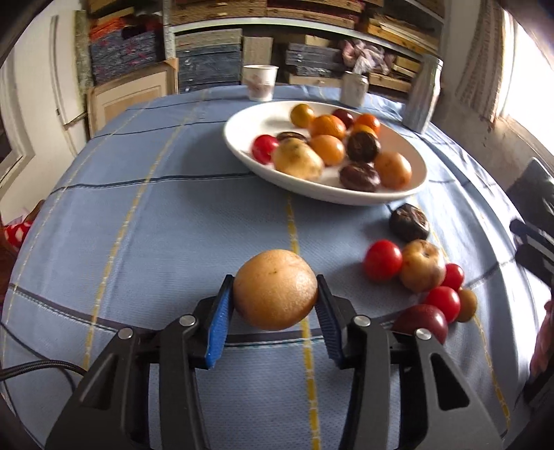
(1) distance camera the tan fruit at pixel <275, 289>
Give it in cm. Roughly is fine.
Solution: 10 cm
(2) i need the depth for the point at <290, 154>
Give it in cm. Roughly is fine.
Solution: 16 cm
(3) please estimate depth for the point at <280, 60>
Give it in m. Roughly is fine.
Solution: 1.04 m
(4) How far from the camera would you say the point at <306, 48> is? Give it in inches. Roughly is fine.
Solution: 36 in
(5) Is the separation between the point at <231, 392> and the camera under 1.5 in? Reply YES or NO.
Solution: NO
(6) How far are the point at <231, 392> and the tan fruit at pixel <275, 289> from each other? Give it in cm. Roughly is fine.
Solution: 7 cm
